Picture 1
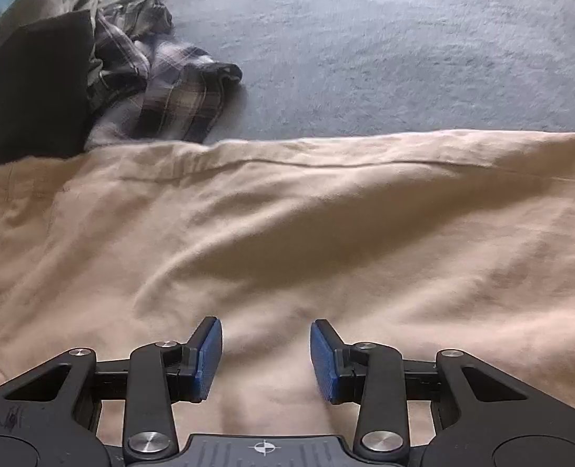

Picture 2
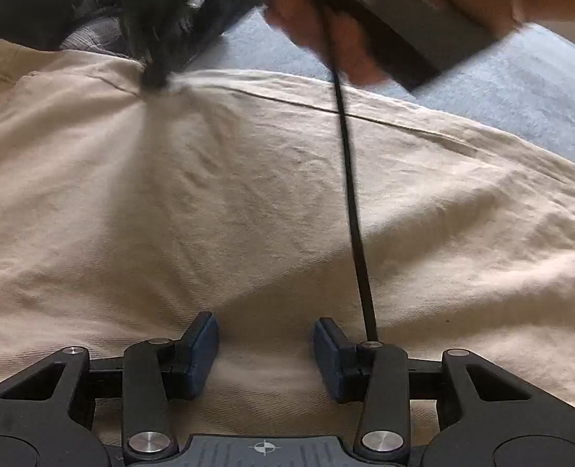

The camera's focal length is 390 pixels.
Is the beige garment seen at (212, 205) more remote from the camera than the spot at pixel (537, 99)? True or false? False
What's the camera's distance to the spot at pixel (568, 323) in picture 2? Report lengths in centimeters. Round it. 18 cm
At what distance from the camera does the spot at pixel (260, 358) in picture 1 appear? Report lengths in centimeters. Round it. 18 cm
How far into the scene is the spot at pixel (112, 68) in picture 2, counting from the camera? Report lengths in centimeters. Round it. 23 cm
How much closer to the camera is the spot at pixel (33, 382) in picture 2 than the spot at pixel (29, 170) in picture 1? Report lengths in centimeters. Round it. 19 cm
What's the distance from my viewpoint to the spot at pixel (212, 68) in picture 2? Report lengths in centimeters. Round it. 27 cm
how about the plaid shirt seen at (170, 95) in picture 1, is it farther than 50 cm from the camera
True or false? False
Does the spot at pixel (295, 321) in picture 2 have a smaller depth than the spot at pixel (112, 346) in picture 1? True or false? True
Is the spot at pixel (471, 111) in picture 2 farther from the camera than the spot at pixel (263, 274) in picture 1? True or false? True
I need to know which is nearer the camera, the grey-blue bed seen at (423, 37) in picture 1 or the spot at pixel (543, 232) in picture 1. The spot at pixel (543, 232) in picture 1
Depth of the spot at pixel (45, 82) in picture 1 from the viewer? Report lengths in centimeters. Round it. 28 cm
